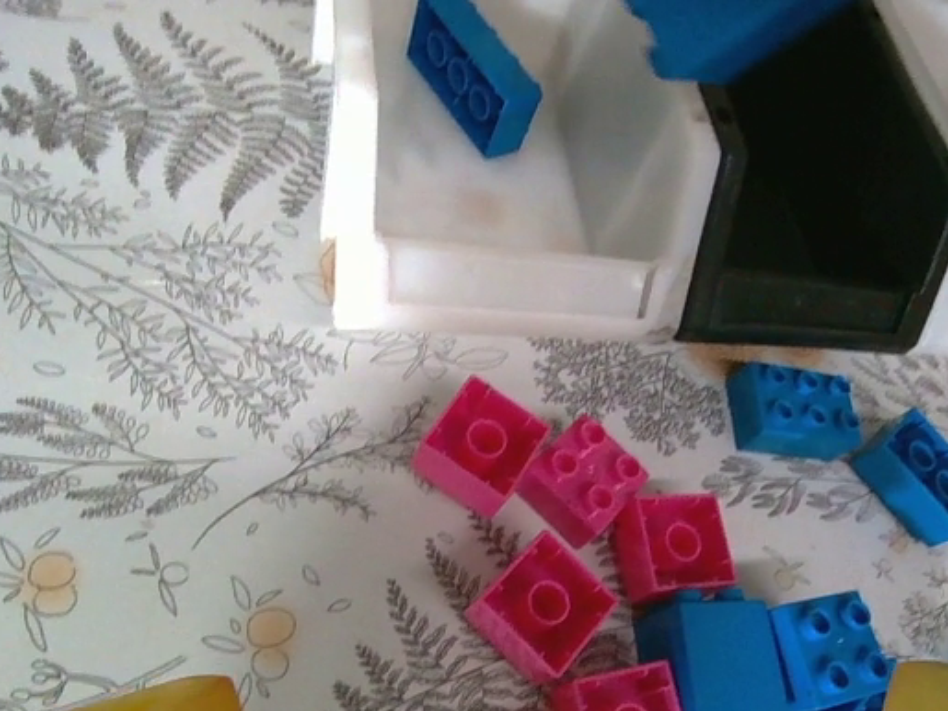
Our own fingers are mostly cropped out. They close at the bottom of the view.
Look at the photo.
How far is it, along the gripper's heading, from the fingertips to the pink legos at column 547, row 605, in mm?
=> Approx. 102 millimeters.
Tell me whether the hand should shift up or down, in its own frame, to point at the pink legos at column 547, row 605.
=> Down.
